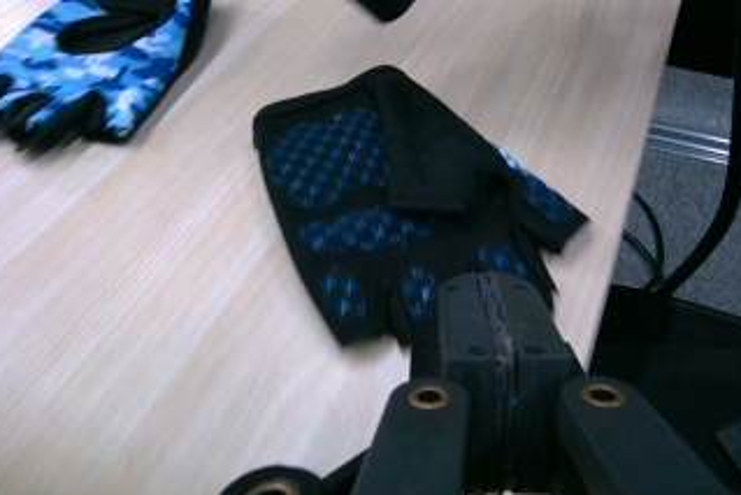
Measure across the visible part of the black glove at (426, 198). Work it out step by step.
Physical size: about 8.1 cm
Opposite edges: (289, 244), (518, 168)
Size in pixels = sqrt((518 - 289)^2 + (244 - 168)^2) = 241 px
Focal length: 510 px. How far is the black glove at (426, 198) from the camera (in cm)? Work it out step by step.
Depth = focal length * physical size / size in pixels = 510 * 8.1 / 241 = 17.1 cm
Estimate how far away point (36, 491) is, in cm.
12.8
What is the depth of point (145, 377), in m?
0.146
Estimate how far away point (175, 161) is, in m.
0.199
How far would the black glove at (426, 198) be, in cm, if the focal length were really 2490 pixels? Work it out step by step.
Depth = focal length * physical size / size in pixels = 2490 * 8.1 / 241 = 83.7 cm
